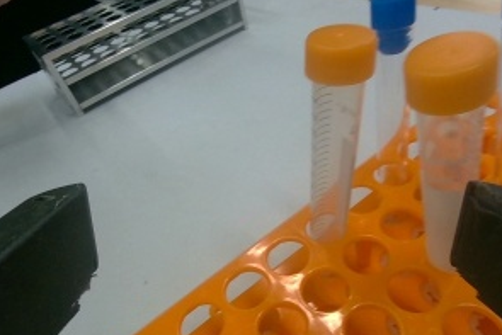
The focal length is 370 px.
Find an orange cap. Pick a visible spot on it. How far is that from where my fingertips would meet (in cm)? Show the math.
Where the fingertips would meet: at (275, 220), depth ≈ 11.2 cm
Orange cap: at (341, 48), depth ≈ 10.3 cm
Forward = object depth - fingertip depth = 10.3 - 11.2 = -0.9 cm
Right of the fingertips ≈ 1.8 cm
Down from the fingertips ≈ -4.8 cm
Distance = √(forward² + right² + down²) = √((-0.9)² + 1.8² + (-4.8)²) = 5.2 cm
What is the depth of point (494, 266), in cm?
7.5
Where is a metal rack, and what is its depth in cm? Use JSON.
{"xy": [119, 41], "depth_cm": 41.6}
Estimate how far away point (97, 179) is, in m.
0.319
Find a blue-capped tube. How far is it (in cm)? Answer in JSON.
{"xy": [388, 16], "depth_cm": 13.1}
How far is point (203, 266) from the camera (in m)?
0.226
